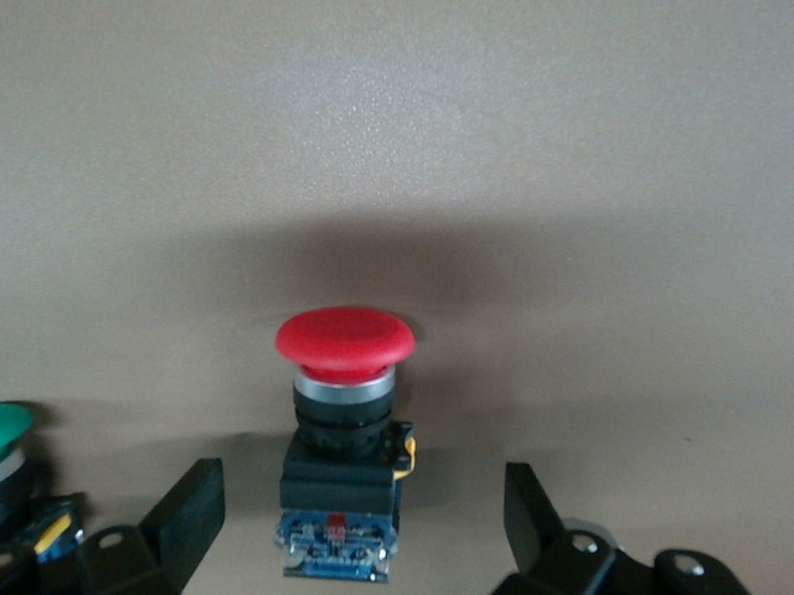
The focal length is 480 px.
the red button at (x=343, y=346) tip-to-tip length: 1.5 inches
